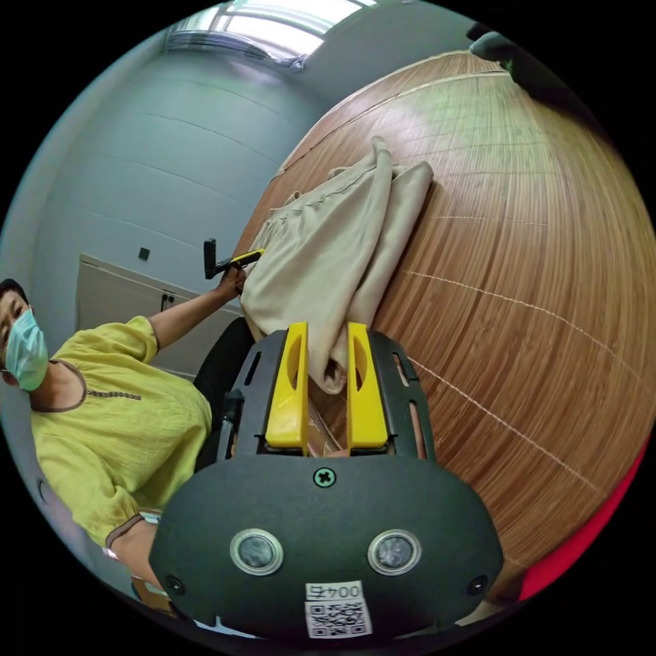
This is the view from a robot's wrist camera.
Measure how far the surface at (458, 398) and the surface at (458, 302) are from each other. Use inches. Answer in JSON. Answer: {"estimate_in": 2.9}
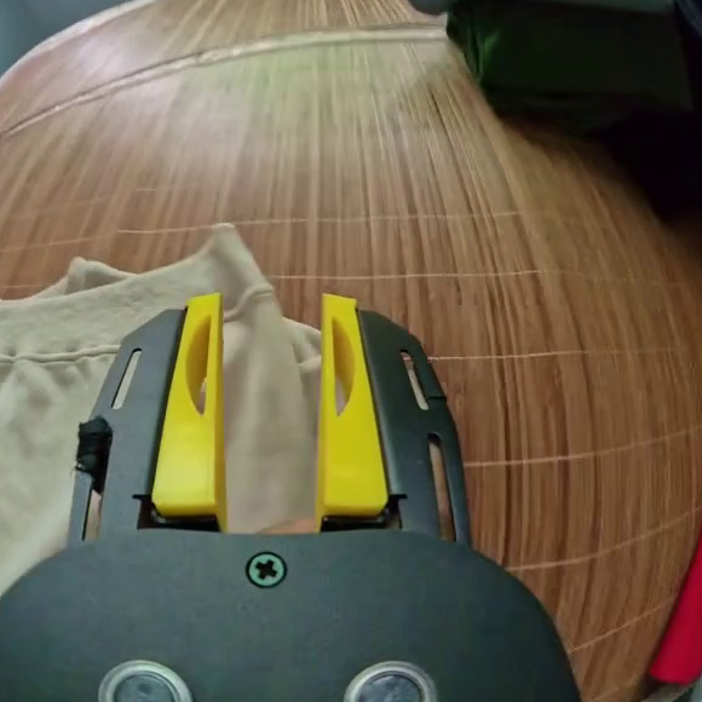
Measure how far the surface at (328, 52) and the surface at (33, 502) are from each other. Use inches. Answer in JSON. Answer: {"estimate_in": 24.7}
